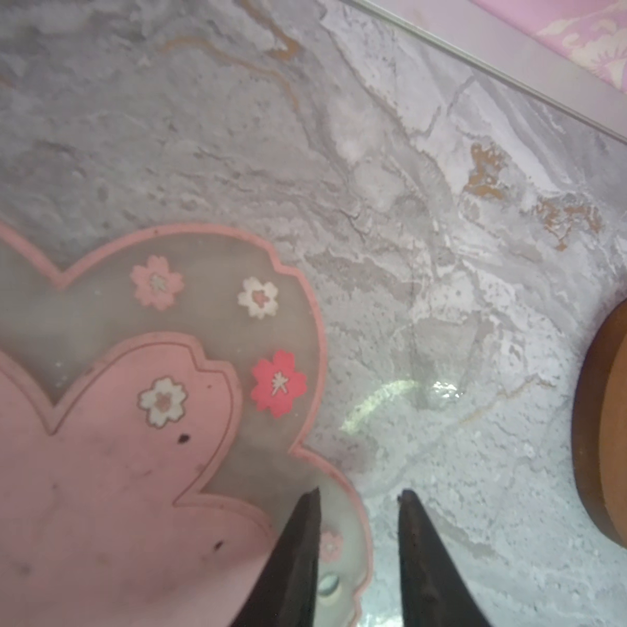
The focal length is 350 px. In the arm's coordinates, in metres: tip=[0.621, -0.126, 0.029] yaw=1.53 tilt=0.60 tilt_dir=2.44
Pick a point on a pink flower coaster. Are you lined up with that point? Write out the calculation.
Pink flower coaster: at (24, 434)
Spot straight below the gripper: (342, 491)
Error right in the image ≈ -0.072 m
Error up in the image ≈ 0.026 m
Image right, in the arm's axes = (cos(yaw), sin(yaw)) = (cos(1.53), sin(1.53)) = (0.041, 0.999)
Image up, in the arm's axes = (-sin(yaw), cos(yaw)) = (-0.999, 0.041)
Move = error right × image right + error up × image up = -0.072 × (0.041, 0.999) + 0.026 × (-0.999, 0.041) = (-0.029, -0.071) m
Goal = tip + move = (0.621, -0.126) + (-0.029, -0.071) = (0.592, -0.197) m
Distance to move = √((-0.029)² + (-0.071)²) = 0.077 m
Lined up (within 0.02 m)? 0.077 ≥ 0.02, so no
